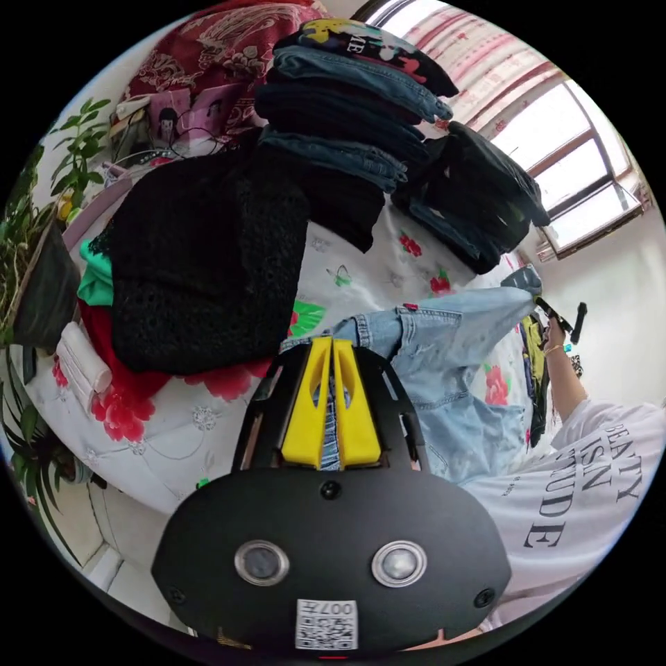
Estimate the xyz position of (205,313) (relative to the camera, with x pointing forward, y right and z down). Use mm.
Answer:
(177, -136, -26)

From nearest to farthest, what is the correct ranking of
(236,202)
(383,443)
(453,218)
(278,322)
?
1. (383,443)
2. (236,202)
3. (278,322)
4. (453,218)

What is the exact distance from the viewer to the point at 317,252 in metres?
0.355

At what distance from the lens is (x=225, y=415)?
22.9cm

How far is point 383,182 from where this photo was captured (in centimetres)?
35.2

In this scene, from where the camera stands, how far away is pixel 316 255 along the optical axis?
1.153 ft

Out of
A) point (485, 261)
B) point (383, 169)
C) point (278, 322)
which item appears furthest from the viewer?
point (485, 261)

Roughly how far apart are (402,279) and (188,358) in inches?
17.21

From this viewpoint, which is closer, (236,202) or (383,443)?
(383,443)

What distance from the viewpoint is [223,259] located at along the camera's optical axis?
17.7cm

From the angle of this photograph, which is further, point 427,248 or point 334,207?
point 427,248

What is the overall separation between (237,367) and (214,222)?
18.7 centimetres

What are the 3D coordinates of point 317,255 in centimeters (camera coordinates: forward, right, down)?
(35.3, -3.4, -15.8)

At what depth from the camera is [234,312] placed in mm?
198

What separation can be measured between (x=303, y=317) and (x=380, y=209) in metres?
0.326

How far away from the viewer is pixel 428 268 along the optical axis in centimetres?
49.6

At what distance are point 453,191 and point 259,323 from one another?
0.557 metres

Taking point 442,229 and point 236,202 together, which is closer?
point 236,202

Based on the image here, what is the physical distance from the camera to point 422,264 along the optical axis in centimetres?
48.9

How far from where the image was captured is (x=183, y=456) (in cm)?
18.5

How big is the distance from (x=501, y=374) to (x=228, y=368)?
31.72 inches

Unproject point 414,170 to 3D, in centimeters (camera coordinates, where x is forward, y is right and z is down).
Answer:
(38.1, 21.3, -45.0)

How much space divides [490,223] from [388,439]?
66.0cm
